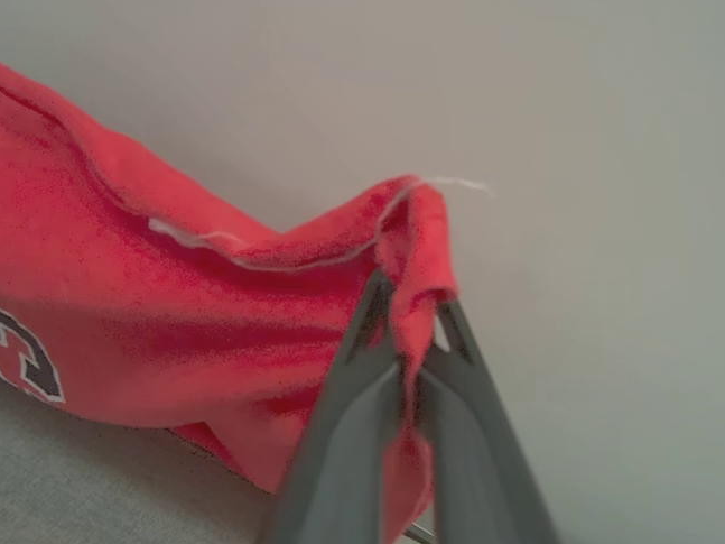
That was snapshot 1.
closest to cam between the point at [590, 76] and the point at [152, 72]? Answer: the point at [590, 76]
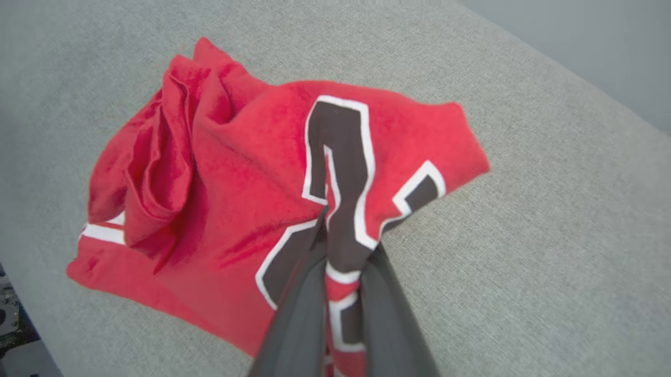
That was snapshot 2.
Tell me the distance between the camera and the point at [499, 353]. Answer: approx. 14.3 centimeters
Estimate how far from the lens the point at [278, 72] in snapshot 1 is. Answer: approx. 29.1 centimeters
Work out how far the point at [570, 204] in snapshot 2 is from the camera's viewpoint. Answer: approx. 17.2 centimeters
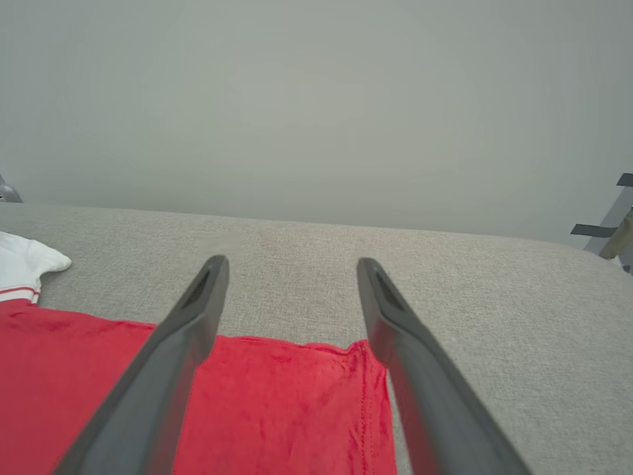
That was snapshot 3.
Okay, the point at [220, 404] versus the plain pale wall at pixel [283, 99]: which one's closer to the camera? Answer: the point at [220, 404]
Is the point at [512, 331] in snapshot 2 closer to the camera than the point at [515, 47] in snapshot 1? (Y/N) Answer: Y
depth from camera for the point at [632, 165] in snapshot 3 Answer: approx. 45.7 centimeters
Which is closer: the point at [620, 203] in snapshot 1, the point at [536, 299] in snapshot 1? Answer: the point at [620, 203] in snapshot 1
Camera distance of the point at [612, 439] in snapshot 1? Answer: approx. 32.8 centimeters
